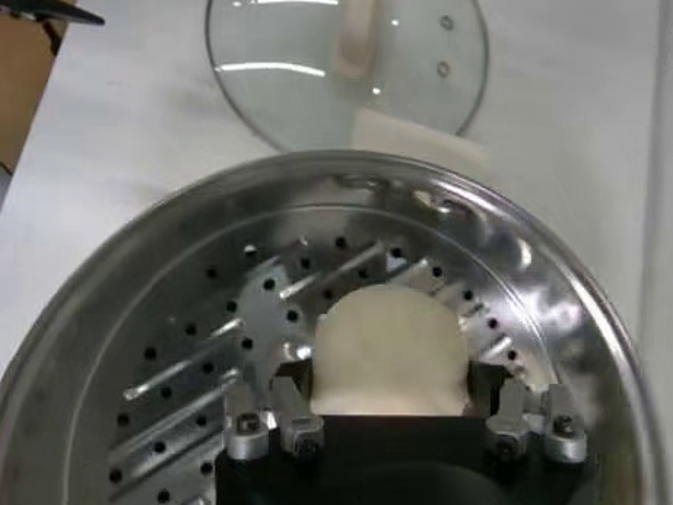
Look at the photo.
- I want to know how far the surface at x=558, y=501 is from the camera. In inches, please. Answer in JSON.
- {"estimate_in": 5}
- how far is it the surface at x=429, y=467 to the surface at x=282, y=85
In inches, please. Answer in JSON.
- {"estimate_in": 16}
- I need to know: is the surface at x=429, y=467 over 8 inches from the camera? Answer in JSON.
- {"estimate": false}
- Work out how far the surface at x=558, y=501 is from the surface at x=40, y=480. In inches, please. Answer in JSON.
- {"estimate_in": 9}
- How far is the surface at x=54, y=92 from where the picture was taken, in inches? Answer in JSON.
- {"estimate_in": 17}
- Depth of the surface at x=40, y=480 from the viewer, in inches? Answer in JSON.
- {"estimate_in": 9}
